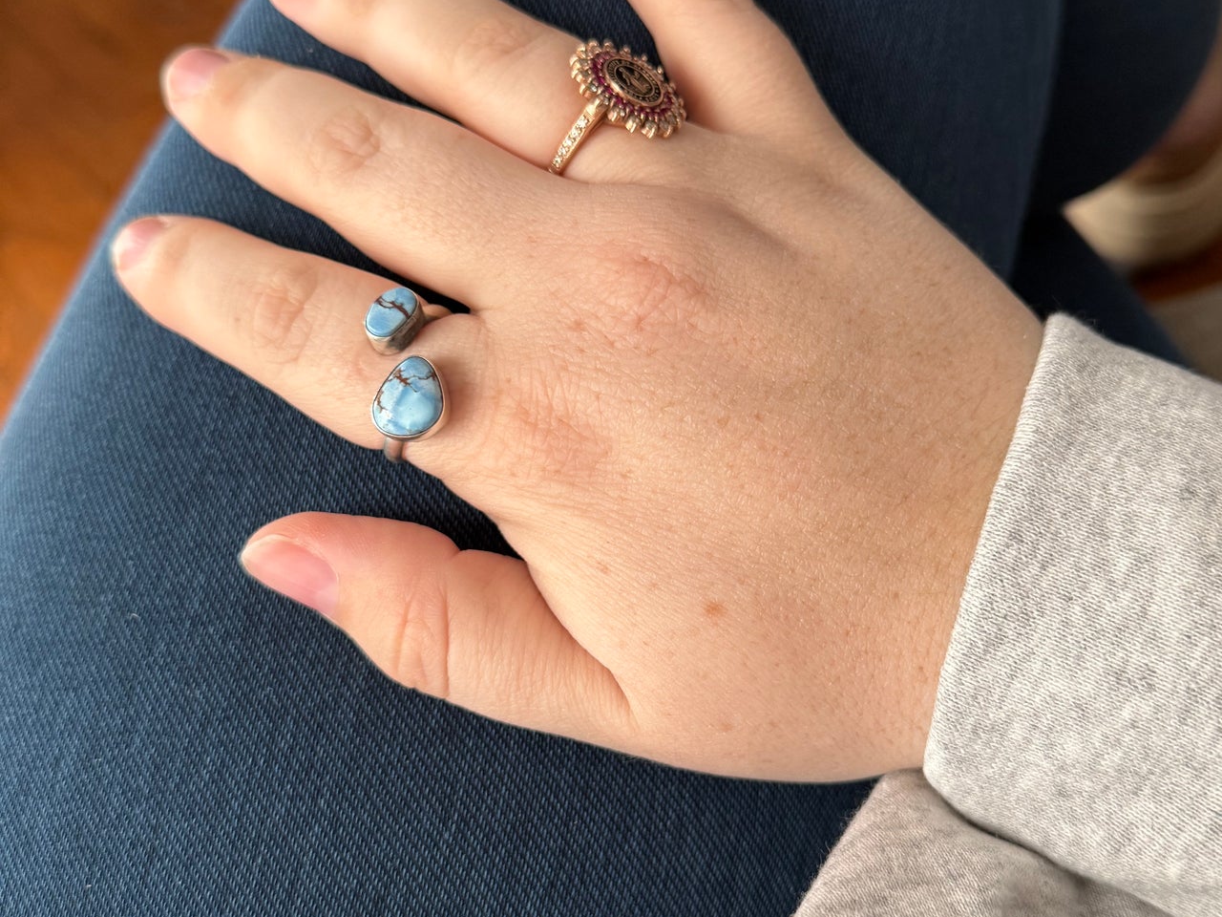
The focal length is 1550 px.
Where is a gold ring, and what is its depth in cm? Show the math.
Position in the image: (619, 96)
Edges: (552, 158), (674, 80)
Apparent span = √((674 − 552)² + (158 − 80)²) = 145 px
Actual span ≈ 2.3 cm
Distance = focal length × actual span / apparent span = 1550 × 2.3 / 145 = 24.6 cm
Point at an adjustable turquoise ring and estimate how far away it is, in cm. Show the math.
Position in the image: (409, 376)
Edges: (400, 285), (400, 461)
Apparent span = 461 − 285 = 176 px
Actual span ≈ 2.7 cm
Distance = focal length × actual span / apparent span = 1550 × 2.7 / 176 = 23.8 cm
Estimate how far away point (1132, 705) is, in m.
0.206
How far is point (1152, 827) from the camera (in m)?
0.207
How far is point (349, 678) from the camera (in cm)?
23.9
